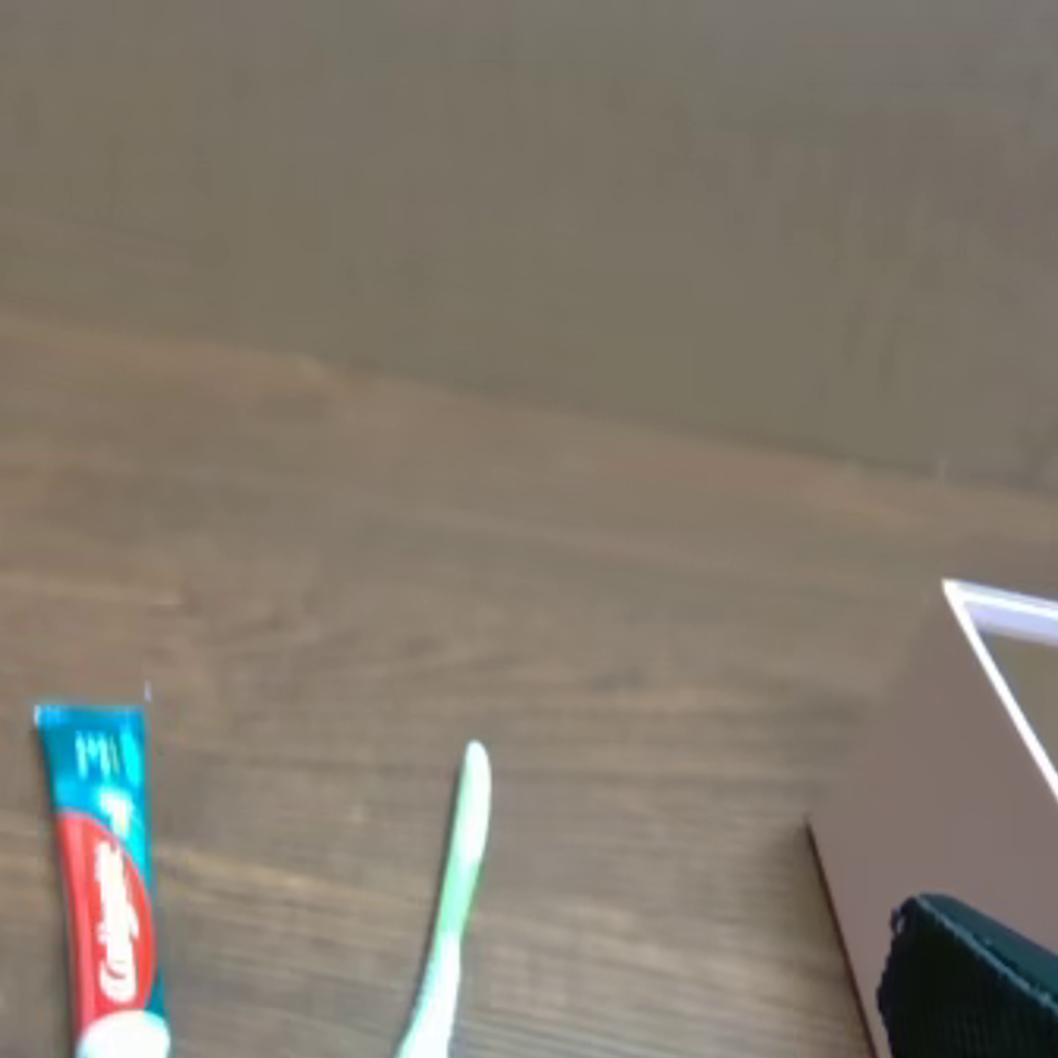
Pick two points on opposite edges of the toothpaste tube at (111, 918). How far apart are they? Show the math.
Physical size ≈ 2.1 cm
Opposite edges: (67, 922), (152, 915)
Size in pixels = √((152 - 67)² + (922 - 915)²) = 85 px
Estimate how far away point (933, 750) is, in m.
0.285
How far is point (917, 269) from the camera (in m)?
0.556
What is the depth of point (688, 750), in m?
0.377
